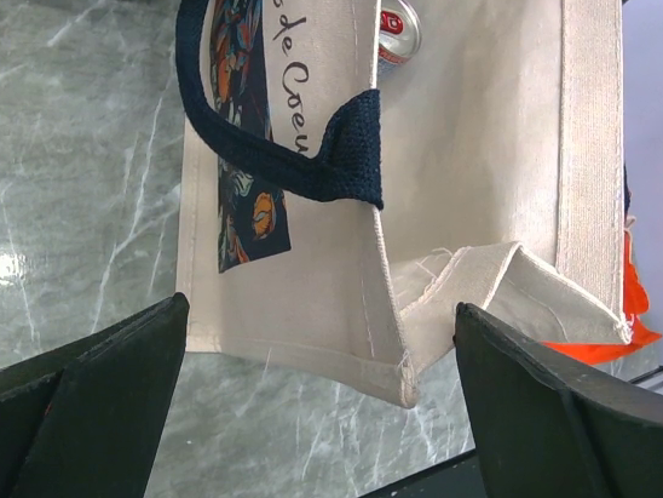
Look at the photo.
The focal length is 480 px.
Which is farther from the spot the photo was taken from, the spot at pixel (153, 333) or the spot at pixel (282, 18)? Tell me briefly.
The spot at pixel (282, 18) is the more distant one.

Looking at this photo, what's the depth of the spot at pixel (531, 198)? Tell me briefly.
25.0 cm from the camera.

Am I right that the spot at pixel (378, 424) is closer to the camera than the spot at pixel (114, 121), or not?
Nope

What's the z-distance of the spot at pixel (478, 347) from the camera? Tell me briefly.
Somewhere near 12.1 cm.

